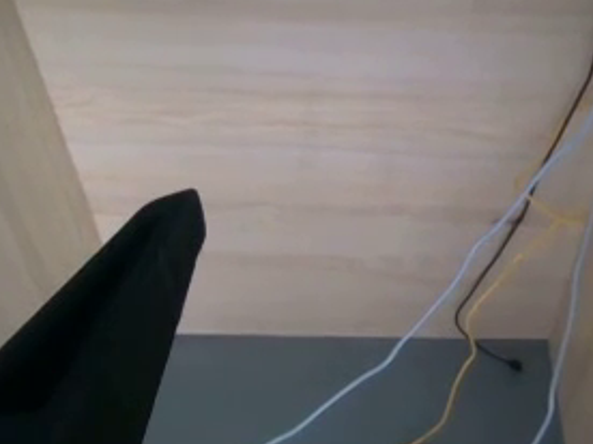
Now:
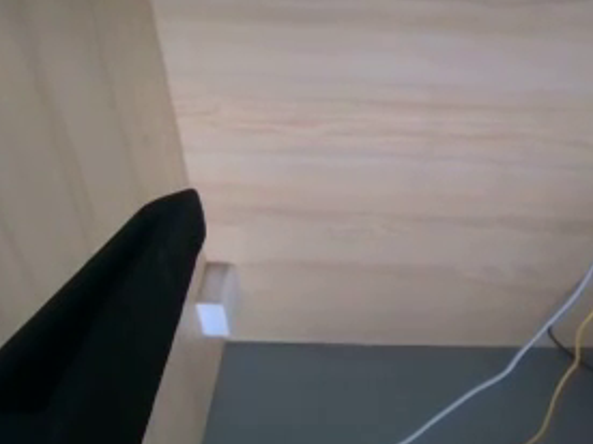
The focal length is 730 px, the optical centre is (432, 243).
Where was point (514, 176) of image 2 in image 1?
[399, 165]
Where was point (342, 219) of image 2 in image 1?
[234, 208]
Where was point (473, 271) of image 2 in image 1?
[374, 261]
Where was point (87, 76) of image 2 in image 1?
out of view
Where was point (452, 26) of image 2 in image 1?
[312, 14]
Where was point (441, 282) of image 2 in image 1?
[344, 272]
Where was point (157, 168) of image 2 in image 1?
[24, 154]
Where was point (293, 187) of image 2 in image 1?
[180, 176]
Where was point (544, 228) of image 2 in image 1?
[438, 217]
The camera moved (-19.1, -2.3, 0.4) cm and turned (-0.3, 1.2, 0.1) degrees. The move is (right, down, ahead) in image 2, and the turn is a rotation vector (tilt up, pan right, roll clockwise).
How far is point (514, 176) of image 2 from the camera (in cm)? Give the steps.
In image 1: (399, 165)
Lens distortion: small
With the camera's turn undone = (399, 165) rotated by (0.3, -1.2, -0.1) degrees = (383, 161)
Disparity in x = 383 - 514 = -131 px
Pixels from centre = 383 - 432 = -49 px
Depth = (focal length × move right - pixels from centre × move ahead) / disparity = (730 × (-19.1) - (-49) × 0.4) / (-131) = (-13943 - (-19.6)) / (-131) = -13923.4 / (-131) = 106.3 cm
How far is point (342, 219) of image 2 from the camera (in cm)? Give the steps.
In image 1: (234, 208)
Lens distortion: small
With the camera's turn undone = (234, 208) rotated by (0.3, -1.2, -0.1) degrees = (217, 204)
Disparity in x = 217 - 342 = -125 px
Pixels from centre = 217 - 432 = -215 px
Depth = (focal length × move right - pixels from centre × move ahead) / disparity = (730 × (-19.1) - (-215) × 0.4) / (-125) = (-13943 - (-86)) / (-125) = -13857 / (-125) = 110.9 cm
